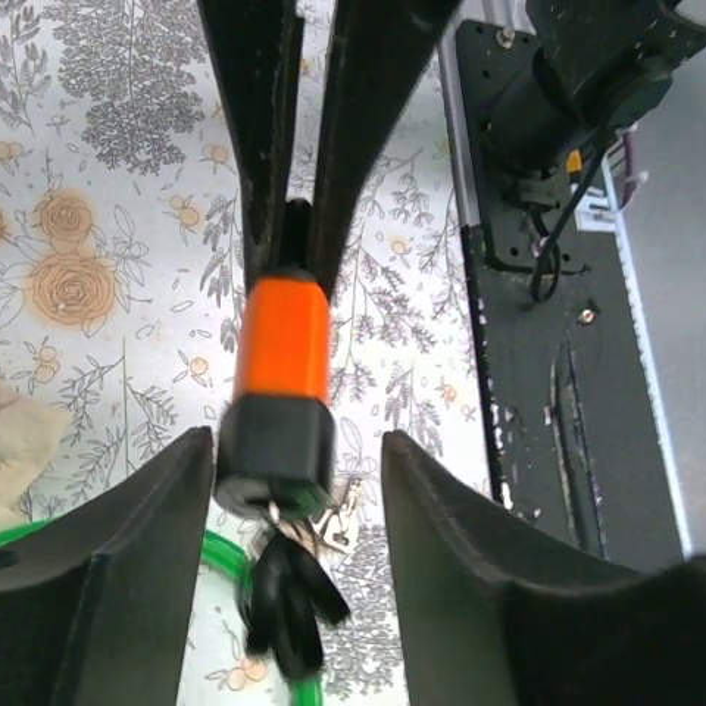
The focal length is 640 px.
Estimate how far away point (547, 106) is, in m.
0.381
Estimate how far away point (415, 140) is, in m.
0.426
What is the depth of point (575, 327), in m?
0.411
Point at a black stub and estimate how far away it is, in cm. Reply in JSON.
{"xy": [274, 449], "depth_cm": 11.1}
